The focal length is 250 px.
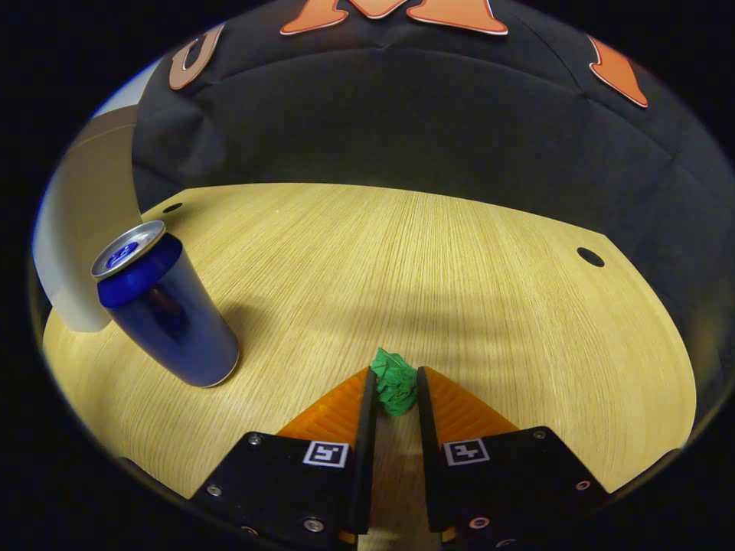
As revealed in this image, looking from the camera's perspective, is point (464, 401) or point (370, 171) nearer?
point (464, 401)

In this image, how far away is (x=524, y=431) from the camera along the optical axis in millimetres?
58

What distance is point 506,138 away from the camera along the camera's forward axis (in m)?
0.280

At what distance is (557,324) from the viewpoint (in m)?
0.169

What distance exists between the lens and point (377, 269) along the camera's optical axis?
0.755ft

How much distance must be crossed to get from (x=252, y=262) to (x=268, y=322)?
0.311ft

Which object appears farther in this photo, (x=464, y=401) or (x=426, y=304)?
(x=426, y=304)

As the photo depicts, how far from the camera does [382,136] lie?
0.336 meters

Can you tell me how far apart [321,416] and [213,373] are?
82mm

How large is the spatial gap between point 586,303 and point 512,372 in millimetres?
154

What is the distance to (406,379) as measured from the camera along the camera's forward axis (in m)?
0.129

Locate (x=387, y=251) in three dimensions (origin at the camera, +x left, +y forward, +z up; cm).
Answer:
(-2.0, 25.6, 2.9)

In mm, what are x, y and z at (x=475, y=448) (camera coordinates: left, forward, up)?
(-34, 56, -65)

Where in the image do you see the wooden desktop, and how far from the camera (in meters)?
(434, 268), 0.233 meters

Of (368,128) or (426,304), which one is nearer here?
(426,304)

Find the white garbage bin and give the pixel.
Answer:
(86,229)

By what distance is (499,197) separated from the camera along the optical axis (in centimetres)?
36.7

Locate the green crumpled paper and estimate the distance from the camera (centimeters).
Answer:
(393, 384), 12.6 centimeters

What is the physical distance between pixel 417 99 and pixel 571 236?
36.3cm

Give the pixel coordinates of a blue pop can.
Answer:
(162, 314)

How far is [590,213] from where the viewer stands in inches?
12.35
